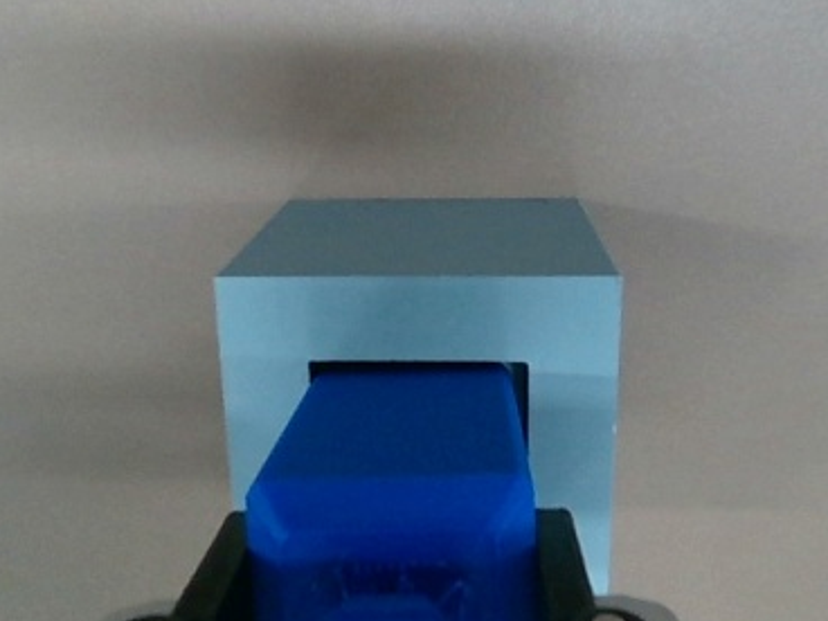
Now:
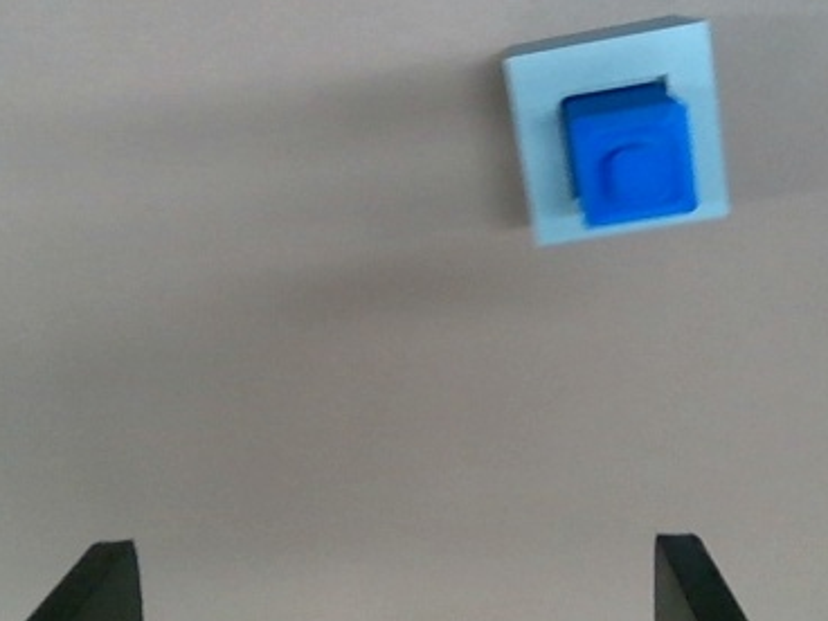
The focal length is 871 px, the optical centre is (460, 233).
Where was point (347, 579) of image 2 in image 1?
out of view
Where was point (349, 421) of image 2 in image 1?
out of view
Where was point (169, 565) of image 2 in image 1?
out of view
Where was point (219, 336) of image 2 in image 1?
out of view
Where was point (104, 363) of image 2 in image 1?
out of view
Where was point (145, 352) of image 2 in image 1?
out of view
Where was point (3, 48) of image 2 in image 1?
out of view
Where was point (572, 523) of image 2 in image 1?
out of view
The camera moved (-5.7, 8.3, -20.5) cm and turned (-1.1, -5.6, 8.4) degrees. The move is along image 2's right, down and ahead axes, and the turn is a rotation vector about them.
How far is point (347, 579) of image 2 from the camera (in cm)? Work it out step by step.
In image 1: out of view, so can't triangulate
Depth ~ 56.3 cm
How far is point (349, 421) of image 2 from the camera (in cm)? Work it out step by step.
In image 1: out of view, so can't triangulate
Depth ~ 53.2 cm
